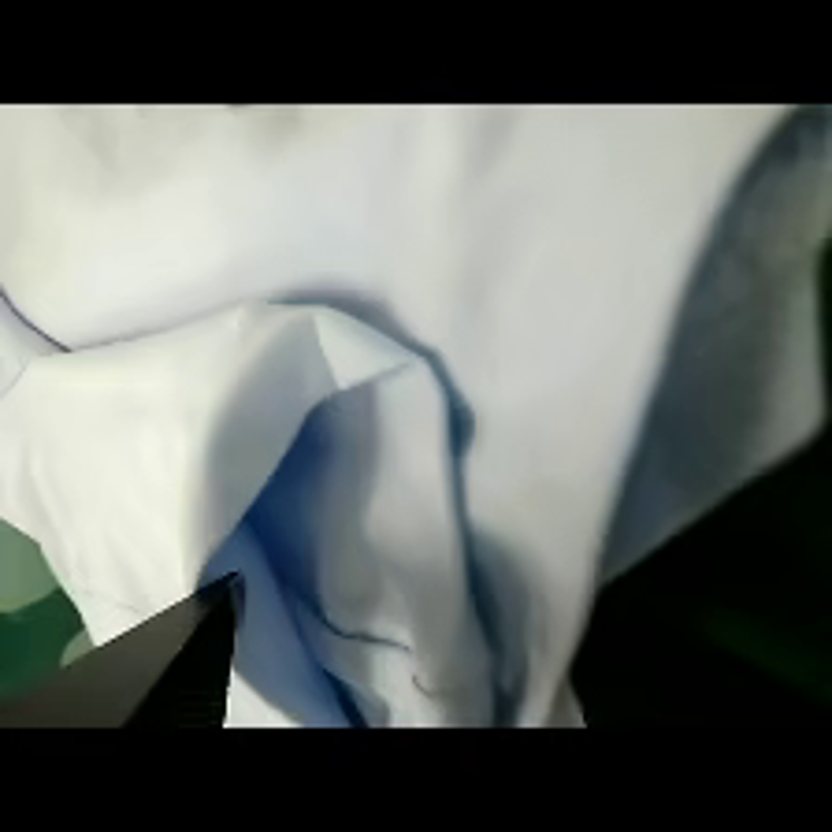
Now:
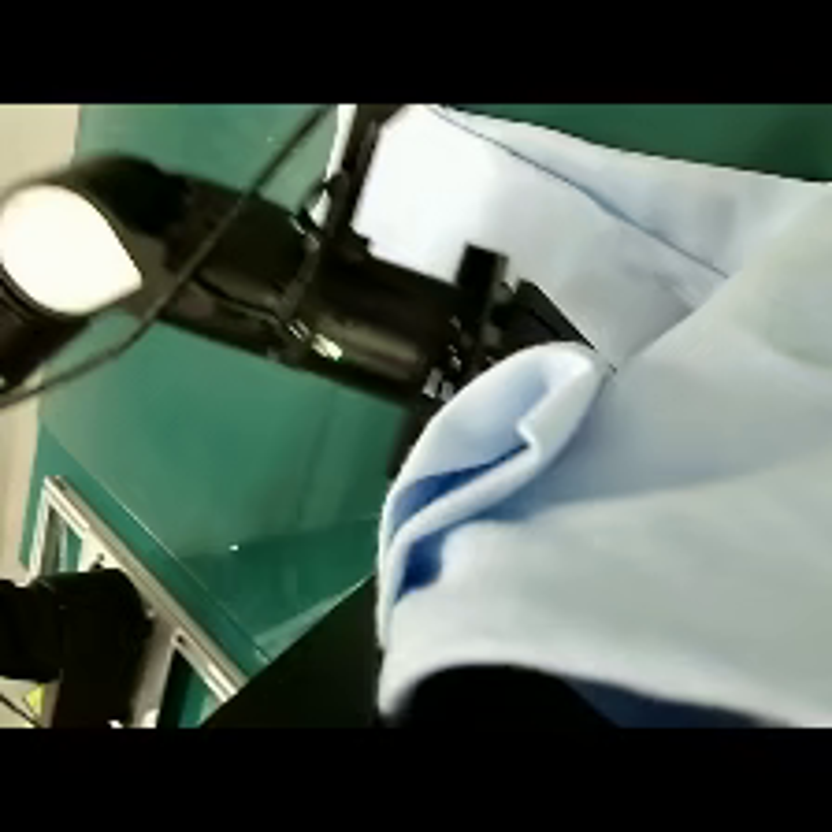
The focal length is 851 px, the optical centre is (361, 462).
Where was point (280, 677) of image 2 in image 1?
on the gripper
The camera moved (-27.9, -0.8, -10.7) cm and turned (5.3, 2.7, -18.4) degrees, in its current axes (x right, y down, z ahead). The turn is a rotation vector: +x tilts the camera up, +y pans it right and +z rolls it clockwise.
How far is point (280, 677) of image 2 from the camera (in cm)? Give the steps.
Same point in image 1: it moves with the camera, so can't triangulate
Estimated depth ≈ 11.9 cm
